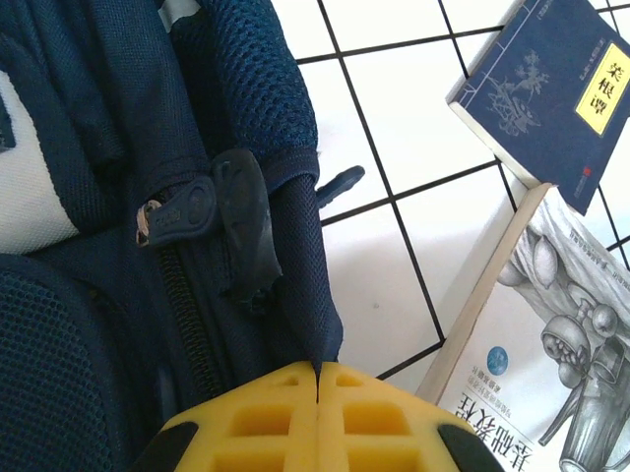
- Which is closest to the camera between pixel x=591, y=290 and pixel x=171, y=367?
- Pixel x=171, y=367.
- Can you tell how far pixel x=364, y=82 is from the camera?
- 25.7 centimetres.
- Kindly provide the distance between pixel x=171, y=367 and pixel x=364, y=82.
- 20.7 centimetres.
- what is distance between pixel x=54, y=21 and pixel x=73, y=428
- 16.3 centimetres.
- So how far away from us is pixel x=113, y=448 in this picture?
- 13.3 centimetres.
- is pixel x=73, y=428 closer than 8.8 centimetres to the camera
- No.
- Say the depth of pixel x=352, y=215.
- 24.2 centimetres.
